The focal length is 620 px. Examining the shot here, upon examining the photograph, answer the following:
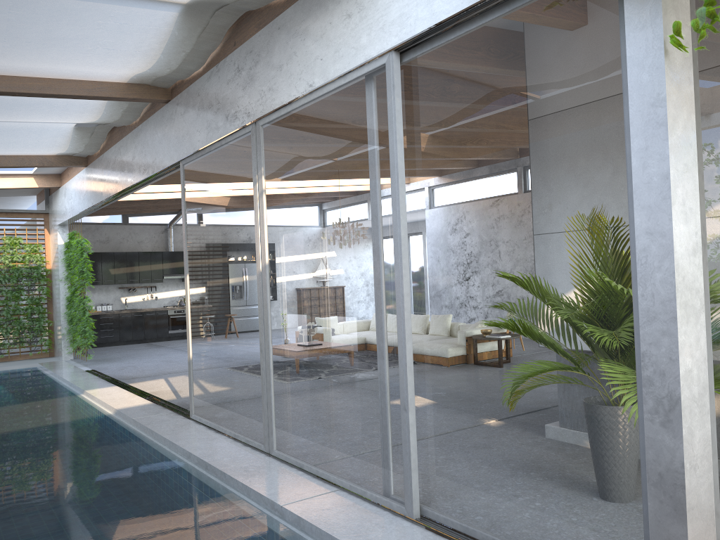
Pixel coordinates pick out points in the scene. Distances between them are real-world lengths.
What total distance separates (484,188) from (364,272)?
1.05m

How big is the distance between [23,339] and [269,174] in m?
10.3

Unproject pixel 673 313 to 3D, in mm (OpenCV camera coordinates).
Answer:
(1163, 163, 2311)

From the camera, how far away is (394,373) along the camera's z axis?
3.71 metres

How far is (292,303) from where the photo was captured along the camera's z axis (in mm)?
4708

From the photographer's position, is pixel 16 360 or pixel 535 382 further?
pixel 16 360

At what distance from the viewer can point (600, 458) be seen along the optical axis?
2.69 meters

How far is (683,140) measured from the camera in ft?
7.78

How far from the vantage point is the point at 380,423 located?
3846 millimetres

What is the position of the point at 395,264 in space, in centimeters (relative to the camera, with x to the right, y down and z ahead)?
(21, -3, 366)

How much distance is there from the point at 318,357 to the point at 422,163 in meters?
1.63

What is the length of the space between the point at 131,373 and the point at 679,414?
370 inches

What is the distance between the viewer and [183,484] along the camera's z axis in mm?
4636

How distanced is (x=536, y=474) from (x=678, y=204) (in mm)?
1418

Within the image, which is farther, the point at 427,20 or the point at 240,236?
the point at 240,236

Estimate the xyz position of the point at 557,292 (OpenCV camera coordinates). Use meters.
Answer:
(0.90, 0.10, 2.84)

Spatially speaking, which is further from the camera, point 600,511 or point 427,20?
point 427,20

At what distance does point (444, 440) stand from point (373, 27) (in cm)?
247

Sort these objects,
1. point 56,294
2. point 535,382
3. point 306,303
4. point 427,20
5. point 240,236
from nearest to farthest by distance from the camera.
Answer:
1. point 535,382
2. point 427,20
3. point 306,303
4. point 240,236
5. point 56,294

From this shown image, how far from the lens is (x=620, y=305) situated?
2590 mm

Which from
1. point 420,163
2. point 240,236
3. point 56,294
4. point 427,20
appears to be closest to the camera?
point 427,20

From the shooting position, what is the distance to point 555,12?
2.81 metres

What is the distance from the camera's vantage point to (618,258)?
259cm
